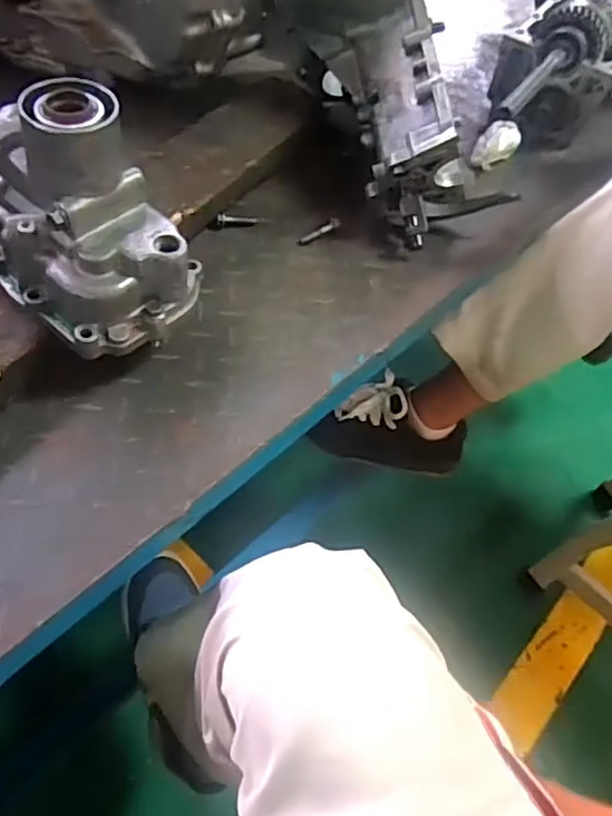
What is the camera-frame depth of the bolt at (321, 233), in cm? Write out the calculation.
Edges: (298, 245), (340, 220)
Actual span across the line of sight ≈ 5.0 cm
Span in the image = √((340 - 298)² + (245 - 220)²) = 49 px
Focal length ≈ 650 px
Distance = focal length · actual span / span in the image = 650 · 5.0 / 49 = 66.3 cm
